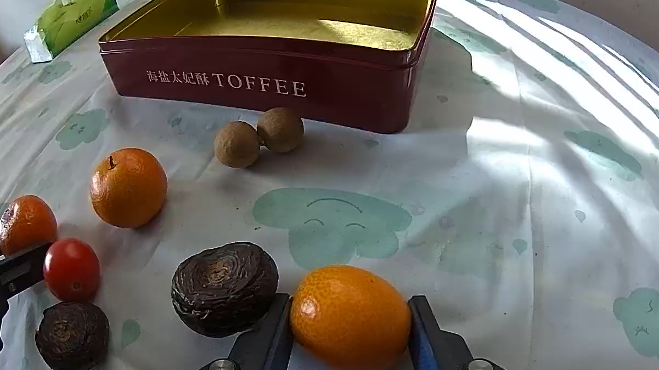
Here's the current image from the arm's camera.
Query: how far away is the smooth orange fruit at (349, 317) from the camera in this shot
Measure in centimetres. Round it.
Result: 10cm.
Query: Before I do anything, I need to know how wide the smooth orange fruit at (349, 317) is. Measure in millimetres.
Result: 38mm.
